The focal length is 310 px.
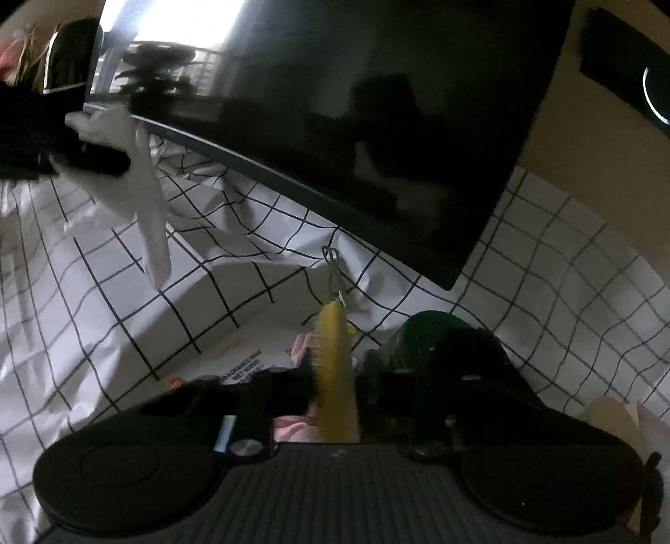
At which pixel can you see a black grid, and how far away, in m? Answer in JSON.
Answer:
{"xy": [126, 326], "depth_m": 0.181}

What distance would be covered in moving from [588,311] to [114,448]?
37.6 centimetres

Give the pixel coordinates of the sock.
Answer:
(144, 209)

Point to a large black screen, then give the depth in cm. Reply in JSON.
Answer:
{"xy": [376, 126], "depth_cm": 19.0}

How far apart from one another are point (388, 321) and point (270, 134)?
192 millimetres

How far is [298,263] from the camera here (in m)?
0.298

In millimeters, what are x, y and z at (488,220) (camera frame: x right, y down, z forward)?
(94, -42, 176)

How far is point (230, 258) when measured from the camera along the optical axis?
243 mm

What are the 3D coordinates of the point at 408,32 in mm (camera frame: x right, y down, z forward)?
(46, -163, 148)

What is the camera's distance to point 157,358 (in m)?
0.187

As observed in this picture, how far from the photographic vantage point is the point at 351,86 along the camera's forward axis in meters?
0.186

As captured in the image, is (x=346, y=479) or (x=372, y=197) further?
(x=372, y=197)

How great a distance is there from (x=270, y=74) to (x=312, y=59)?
0.043 m

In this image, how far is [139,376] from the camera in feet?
0.580

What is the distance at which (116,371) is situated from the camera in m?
0.165

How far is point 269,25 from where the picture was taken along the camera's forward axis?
191 mm

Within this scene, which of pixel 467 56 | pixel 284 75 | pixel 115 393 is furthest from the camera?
pixel 284 75

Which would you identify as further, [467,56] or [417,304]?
[417,304]

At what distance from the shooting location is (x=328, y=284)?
0.291m

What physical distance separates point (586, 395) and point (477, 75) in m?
0.333
